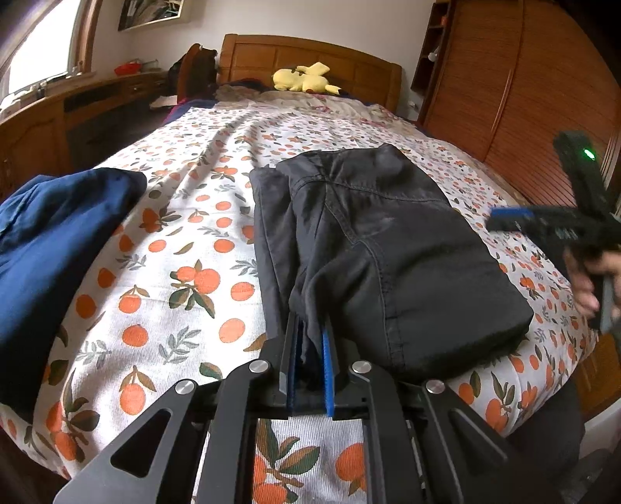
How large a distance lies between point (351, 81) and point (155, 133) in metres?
1.644

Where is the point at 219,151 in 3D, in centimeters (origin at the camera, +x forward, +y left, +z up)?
(43.6, 18.5, 22.8)

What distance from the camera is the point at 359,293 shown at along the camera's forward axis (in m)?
0.134

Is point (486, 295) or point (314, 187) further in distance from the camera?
point (314, 187)

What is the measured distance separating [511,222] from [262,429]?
0.268m

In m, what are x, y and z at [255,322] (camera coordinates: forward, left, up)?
(0.169, 0.039, -0.046)

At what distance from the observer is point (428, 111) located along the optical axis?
4.693 ft

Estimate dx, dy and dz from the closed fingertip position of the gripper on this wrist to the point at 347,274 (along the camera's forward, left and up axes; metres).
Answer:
(0.009, -0.023, 0.027)

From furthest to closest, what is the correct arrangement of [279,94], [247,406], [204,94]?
[279,94] → [204,94] → [247,406]

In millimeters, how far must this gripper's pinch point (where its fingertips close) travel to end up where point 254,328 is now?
54

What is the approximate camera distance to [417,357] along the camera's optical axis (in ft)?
0.394

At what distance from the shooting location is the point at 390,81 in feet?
5.106

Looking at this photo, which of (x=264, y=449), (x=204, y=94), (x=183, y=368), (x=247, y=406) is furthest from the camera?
(x=204, y=94)

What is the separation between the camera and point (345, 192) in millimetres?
227

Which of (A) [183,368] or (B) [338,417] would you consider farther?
(A) [183,368]

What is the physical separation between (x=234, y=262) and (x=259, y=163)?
0.893 feet

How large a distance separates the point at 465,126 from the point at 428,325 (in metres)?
1.615

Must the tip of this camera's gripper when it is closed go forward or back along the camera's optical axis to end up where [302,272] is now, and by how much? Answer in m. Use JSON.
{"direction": "forward", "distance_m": 0.028}

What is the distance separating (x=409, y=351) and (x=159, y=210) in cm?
31.5

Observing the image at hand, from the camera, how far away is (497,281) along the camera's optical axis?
152mm

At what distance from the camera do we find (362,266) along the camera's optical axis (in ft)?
0.470

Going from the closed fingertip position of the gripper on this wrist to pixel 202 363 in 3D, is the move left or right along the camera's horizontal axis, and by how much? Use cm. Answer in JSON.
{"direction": "left", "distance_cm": 7.1}

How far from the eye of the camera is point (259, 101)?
1166 millimetres

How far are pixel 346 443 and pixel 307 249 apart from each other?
0.443 feet

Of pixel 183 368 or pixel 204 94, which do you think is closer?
pixel 183 368

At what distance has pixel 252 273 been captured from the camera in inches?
8.31

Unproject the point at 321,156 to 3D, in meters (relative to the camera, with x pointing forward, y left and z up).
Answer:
(0.285, -0.016, 0.134)
